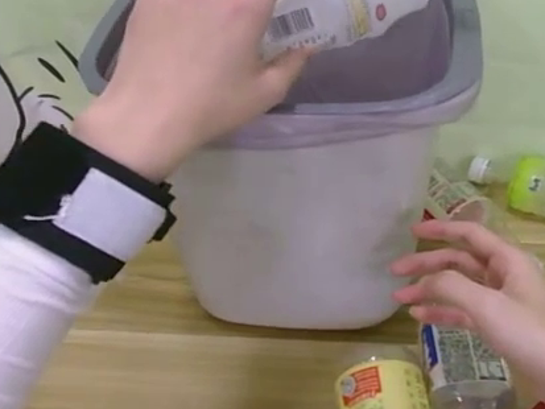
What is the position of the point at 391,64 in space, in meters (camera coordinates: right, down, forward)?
(0.113, -0.149, 0.637)

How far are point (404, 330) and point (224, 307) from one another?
0.163 meters

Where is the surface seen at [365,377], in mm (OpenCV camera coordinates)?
(70, 143, 513)

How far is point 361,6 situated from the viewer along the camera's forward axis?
397 mm

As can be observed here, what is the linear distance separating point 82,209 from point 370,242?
246 millimetres

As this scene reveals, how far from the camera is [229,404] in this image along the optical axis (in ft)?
1.891

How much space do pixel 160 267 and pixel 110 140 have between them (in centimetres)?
37.3

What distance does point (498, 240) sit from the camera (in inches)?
16.36

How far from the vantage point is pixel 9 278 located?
29.9 centimetres

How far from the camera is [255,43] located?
346 millimetres

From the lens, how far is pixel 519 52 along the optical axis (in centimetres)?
60.9

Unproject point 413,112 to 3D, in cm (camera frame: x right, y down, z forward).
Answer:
(8.1, -5.9, 38.5)

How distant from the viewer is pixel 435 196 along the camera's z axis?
0.667 metres

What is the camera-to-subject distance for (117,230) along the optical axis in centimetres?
30.8

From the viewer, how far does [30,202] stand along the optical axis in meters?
0.306
